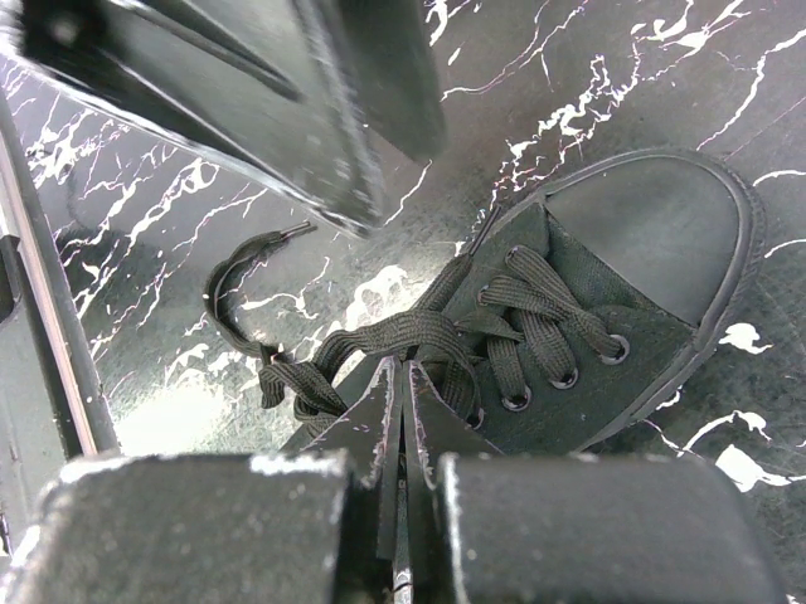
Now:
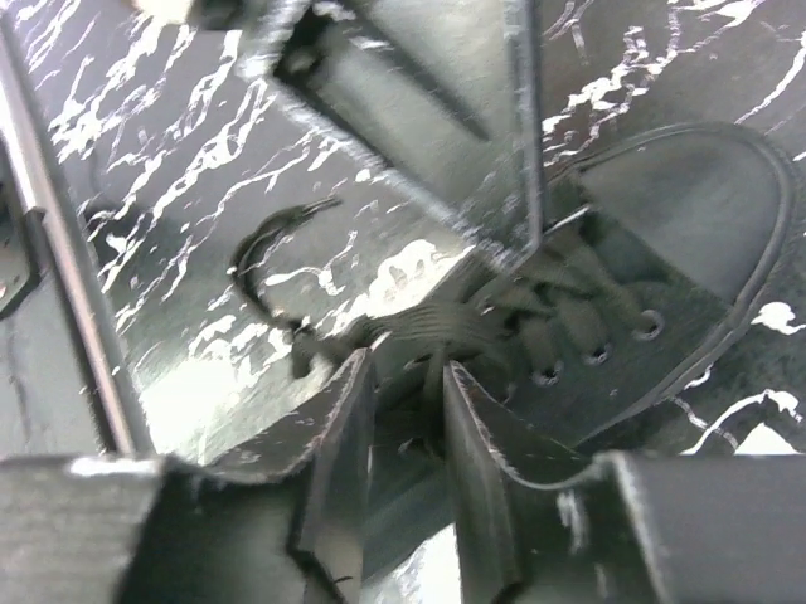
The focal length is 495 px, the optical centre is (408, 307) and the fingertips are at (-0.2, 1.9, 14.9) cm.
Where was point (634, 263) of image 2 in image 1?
[598, 287]
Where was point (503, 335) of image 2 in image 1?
[472, 360]
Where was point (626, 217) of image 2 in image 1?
[591, 240]
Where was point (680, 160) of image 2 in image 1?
[642, 185]
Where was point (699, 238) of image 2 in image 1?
[662, 261]
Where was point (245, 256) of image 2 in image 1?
[221, 282]
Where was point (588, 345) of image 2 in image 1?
[557, 370]
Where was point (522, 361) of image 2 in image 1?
[491, 387]
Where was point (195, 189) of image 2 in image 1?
[171, 215]
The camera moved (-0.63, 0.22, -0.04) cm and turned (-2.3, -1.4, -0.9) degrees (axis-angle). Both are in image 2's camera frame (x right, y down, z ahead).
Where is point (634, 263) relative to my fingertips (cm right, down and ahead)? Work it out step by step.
Match in image 1: (598, 287)
Lens distortion: small
Corrected for the turn = (598, 287) rotated by (2.3, 1.4, 0.9) degrees = (613, 270)
Shift in x = 613 - 634 = -21 px
Pixels from centre = 613 - 408 = 205 px
Depth = (focal length * move right - pixels from centre * move ahead) / shift = (495 * (-0.63) - 205 * (-0.04)) / (-21) = (-311.85 - (-8.2)) / (-21) = -303.65 / (-21) = 14.5 cm
Right of the camera = (x - centre x) * depth / focal length = (634 - 408) * 14.5 / 495 = 6.6 cm
Down from the camera = (y - centre y) * depth / focal length = (263 - 307) * 14.5 / 495 = -1.3 cm
Offset = (right, down, depth) - fingertips = (6.6, -1.3, 14.5) - (-0.2, 1.9, 14.9) = (6.8, -3.2, -0.4) cm
Would the fingertips close on that exact spot? no
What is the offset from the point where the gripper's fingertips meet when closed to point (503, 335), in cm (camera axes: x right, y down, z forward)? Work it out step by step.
Match in image 1: (472, 360)
Lens distortion: small
Corrected for the turn = (472, 360) rotated by (2.3, 1.4, 0.9) degrees = (483, 341)
Shift in x = 483 - 503 = -20 px
Pixels from centre = 483 - 408 = 75 px
Depth = (focal length * move right - pixels from centre * move ahead) / shift = (495 * (-0.63) - 75 * (-0.04)) / (-20) = (-311.85 - (-3)) / (-20) = -308.85 / (-20) = 15.4 cm
Right of the camera = (x - centre x) * depth / focal length = (503 - 408) * 15.4 / 495 = 3.0 cm
Down from the camera = (y - centre y) * depth / focal length = (335 - 307) * 15.4 / 495 = 0.9 cm
Offset = (right, down, depth) - fingertips = (3.0, 0.9, 15.4) - (-0.2, 1.9, 14.9) = (3.2, -1.0, 0.5) cm
Would the fingertips close on that exact spot? maybe
